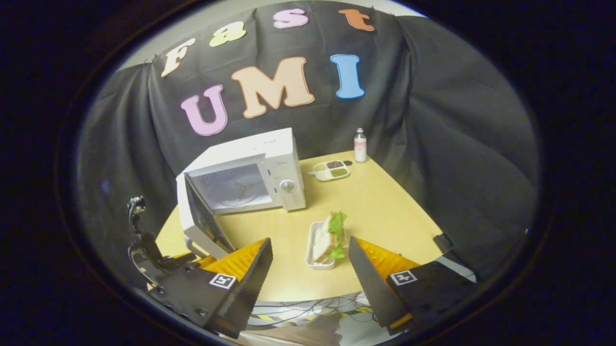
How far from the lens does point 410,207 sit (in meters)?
0.44

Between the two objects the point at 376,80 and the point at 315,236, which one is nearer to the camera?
the point at 315,236

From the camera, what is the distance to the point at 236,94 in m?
0.61

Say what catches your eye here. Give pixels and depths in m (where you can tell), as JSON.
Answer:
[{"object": "yellow table", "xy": [385, 212], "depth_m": 0.458}, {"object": "small bottle", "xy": [359, 145], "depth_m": 0.715}, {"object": "sandwich", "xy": [329, 235], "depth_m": 0.301}, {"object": "divided dish", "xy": [328, 170], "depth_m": 0.735}, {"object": "small white tray", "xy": [309, 250], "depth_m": 0.363}, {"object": "door", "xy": [199, 224]}]

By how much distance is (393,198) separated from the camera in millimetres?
502

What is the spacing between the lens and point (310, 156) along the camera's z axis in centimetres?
88.8

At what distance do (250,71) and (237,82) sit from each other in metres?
0.09

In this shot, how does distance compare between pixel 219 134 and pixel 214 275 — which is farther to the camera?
pixel 219 134

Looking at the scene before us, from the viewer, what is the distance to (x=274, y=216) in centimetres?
53.6

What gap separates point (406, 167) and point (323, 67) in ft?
2.94

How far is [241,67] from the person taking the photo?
52.5 centimetres

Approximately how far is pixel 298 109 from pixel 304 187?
440 millimetres

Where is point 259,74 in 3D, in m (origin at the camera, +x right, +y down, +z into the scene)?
(-0.227, -0.530, 0.565)

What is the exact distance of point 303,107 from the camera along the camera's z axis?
71.3 cm

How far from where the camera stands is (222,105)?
636mm

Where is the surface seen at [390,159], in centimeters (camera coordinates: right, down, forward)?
(57.2, -11.4, 97.2)

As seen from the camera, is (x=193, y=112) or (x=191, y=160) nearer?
(x=193, y=112)

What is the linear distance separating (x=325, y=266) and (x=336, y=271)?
0.04 metres
